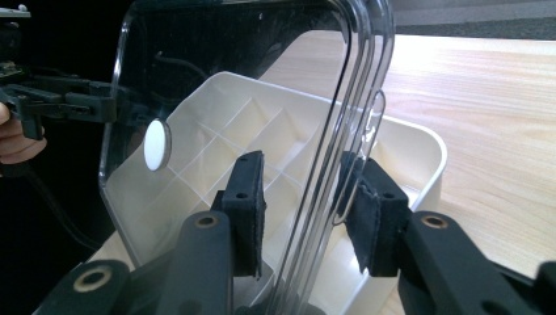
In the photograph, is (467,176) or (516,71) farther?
(516,71)

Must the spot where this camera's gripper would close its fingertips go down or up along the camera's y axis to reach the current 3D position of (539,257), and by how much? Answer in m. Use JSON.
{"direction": "down", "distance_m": 0.055}

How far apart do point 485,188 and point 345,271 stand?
125 millimetres

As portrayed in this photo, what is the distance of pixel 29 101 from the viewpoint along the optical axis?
0.786ft

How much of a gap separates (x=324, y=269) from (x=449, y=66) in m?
0.25

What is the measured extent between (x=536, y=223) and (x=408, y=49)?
23.5 centimetres

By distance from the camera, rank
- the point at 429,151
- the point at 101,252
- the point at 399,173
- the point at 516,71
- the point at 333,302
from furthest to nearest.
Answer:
the point at 101,252 > the point at 516,71 > the point at 399,173 > the point at 333,302 > the point at 429,151

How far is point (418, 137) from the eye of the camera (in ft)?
0.61

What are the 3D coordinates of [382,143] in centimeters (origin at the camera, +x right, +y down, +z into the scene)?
(8.2, -1.1, 22.1)

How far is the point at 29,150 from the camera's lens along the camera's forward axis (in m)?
0.29

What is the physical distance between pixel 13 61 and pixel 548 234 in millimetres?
466

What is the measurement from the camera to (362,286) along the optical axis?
14.4 cm

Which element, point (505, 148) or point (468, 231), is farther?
point (505, 148)

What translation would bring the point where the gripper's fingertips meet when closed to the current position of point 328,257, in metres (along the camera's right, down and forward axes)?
(0.034, 0.074, 0.121)

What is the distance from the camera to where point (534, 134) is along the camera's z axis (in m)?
0.22

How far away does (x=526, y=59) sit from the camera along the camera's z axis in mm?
264

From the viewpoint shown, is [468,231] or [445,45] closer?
[468,231]

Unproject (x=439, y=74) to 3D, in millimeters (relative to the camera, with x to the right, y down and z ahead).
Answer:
(173, -88, 300)

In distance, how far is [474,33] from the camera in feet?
3.85

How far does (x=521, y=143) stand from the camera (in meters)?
0.22

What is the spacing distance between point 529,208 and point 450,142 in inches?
3.00

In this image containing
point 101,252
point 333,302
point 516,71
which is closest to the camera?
point 333,302

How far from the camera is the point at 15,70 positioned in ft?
0.88

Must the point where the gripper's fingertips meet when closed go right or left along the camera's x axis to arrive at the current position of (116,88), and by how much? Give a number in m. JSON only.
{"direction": "left", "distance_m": 0.174}

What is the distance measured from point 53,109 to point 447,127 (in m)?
0.35

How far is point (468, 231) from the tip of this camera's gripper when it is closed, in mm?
165

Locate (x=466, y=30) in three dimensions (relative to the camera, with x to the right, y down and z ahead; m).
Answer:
(0.809, -0.540, 1.204)
